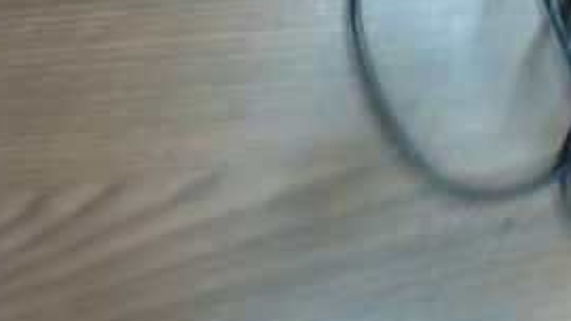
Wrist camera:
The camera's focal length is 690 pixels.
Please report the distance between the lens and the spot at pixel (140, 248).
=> 339 mm.
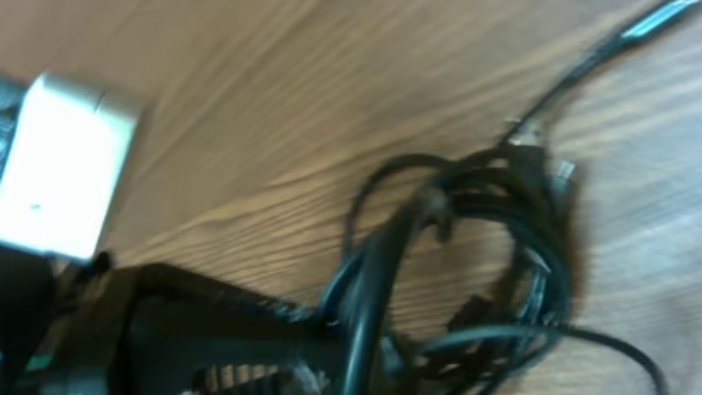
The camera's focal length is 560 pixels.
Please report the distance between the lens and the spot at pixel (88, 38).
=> 553 mm.
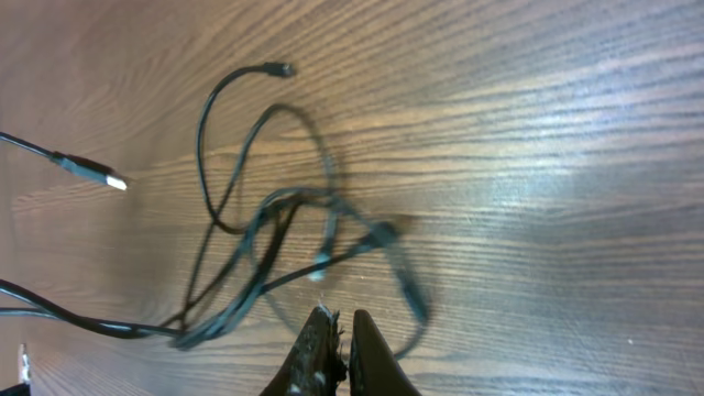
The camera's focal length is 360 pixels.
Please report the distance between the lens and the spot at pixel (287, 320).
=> 310 mm.
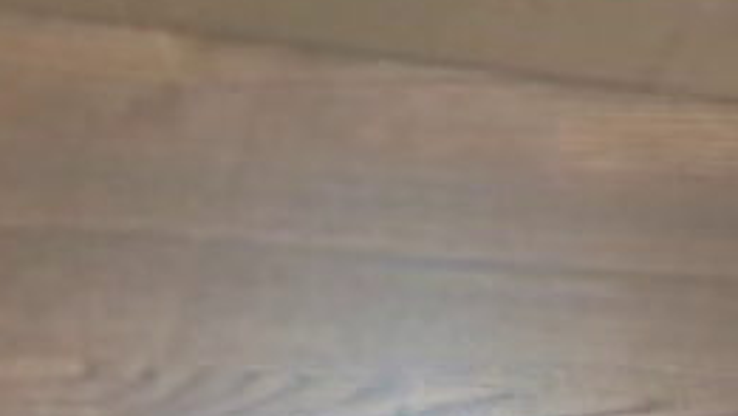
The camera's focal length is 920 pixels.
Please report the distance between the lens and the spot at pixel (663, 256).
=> 667 mm.
